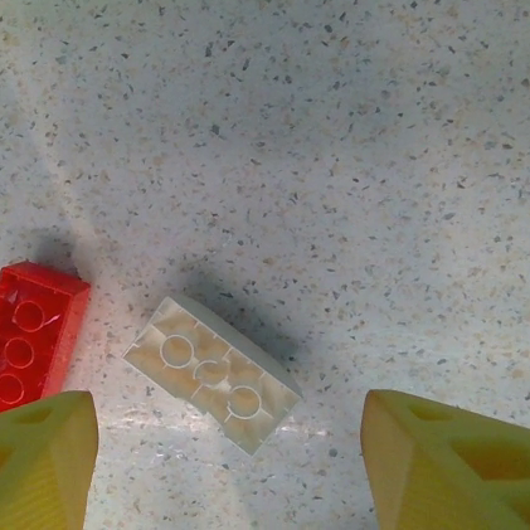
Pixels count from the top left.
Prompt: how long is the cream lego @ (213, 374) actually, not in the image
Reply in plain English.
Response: close to 6.2 centimetres

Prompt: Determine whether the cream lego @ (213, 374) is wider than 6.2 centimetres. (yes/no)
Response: no

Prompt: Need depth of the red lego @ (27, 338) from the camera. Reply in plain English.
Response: About 19.6 centimetres.

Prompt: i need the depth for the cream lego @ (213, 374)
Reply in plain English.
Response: Somewhere near 18.7 centimetres.

